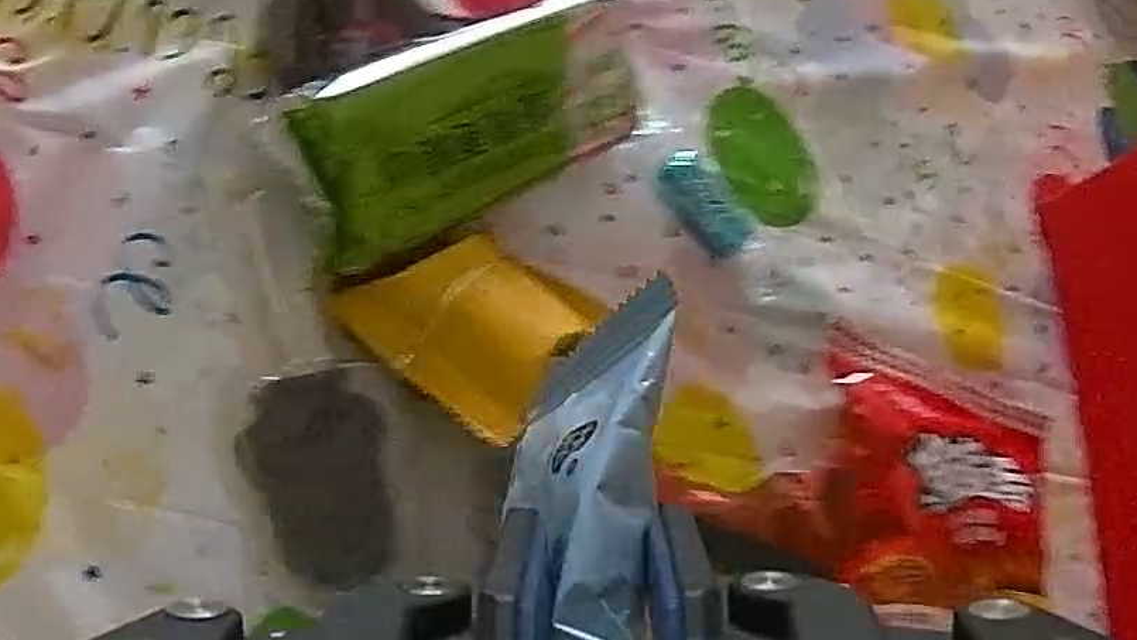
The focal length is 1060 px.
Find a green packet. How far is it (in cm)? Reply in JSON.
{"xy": [438, 127], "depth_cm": 25.8}
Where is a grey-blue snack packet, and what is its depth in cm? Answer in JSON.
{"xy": [588, 447], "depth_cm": 14.5}
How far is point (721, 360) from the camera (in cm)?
31.0
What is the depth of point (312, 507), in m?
0.237
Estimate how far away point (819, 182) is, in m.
0.362
